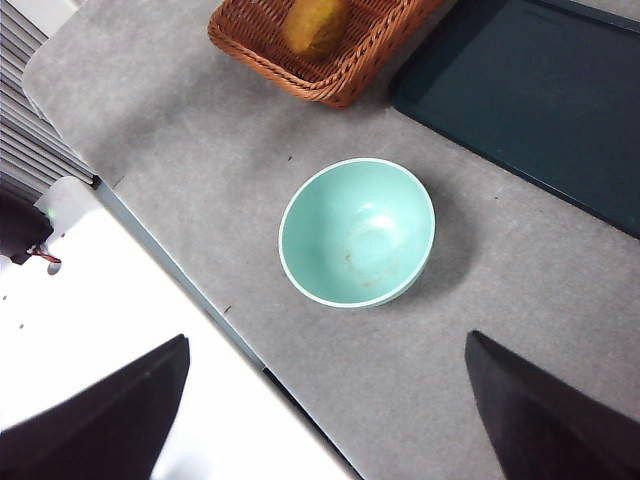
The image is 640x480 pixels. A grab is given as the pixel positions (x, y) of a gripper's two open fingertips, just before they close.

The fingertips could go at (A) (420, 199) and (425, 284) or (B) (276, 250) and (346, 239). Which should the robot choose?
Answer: B

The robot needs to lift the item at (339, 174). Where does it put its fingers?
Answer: [[289, 291], [341, 255]]

